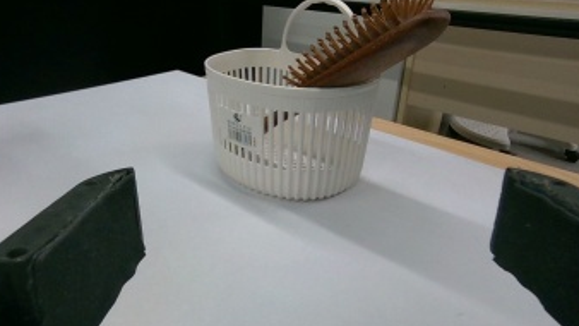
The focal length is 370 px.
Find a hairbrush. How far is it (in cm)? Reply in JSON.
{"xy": [384, 35], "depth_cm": 23.4}
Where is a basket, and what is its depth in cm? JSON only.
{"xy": [292, 131], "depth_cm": 28.6}
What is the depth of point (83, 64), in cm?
137.1
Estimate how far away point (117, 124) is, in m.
0.462
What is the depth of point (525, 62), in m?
1.204
